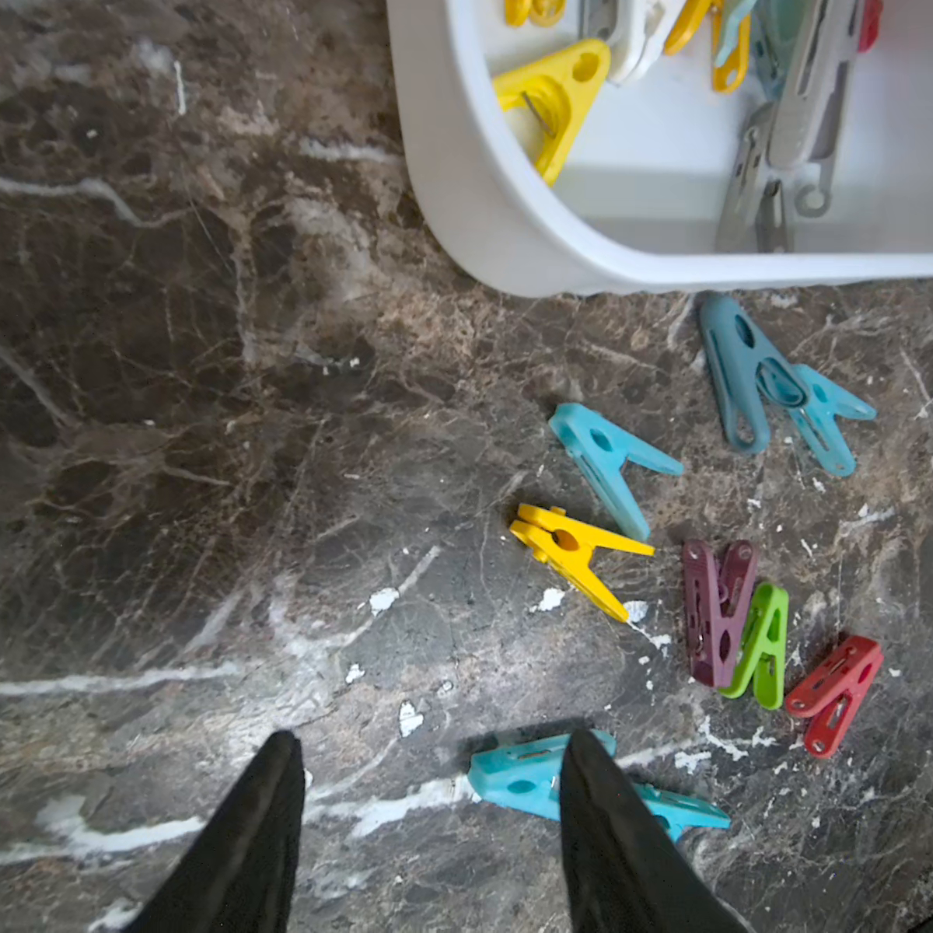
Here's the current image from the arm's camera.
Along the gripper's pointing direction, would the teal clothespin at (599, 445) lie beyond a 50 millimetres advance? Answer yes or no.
yes
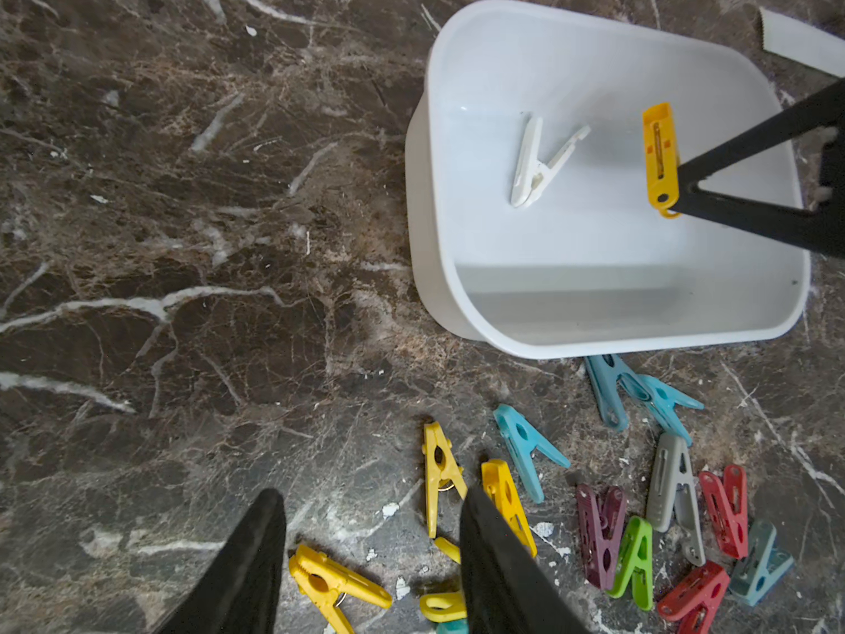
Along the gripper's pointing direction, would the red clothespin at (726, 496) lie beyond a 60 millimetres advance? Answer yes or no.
yes
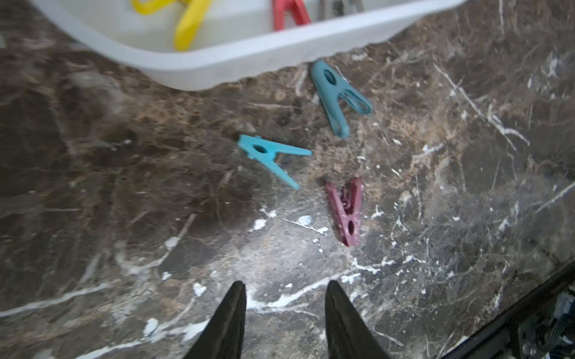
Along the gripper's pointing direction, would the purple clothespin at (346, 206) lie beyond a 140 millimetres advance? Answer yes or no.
no
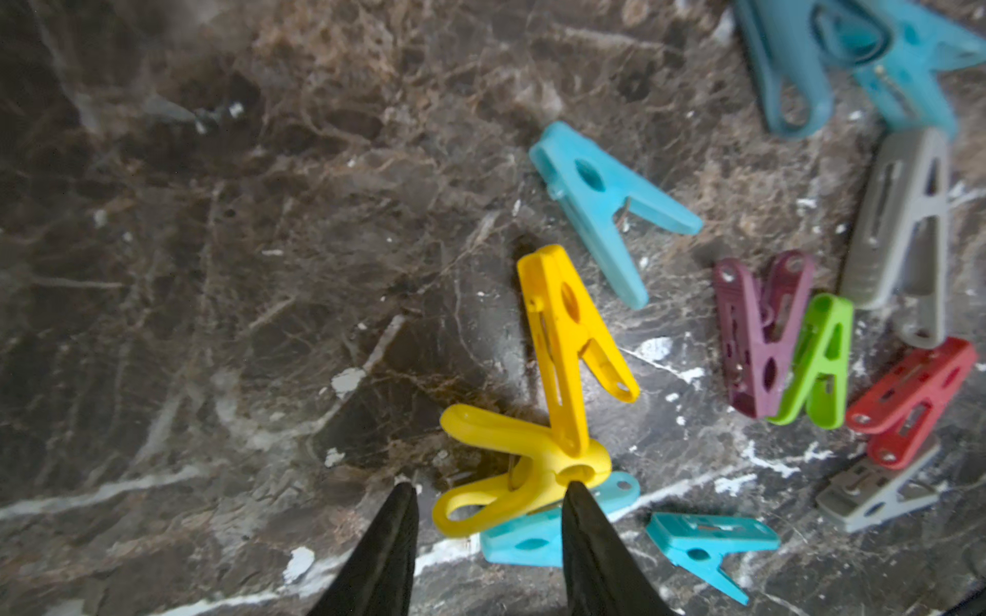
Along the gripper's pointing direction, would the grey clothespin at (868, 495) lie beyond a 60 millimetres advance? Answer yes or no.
no
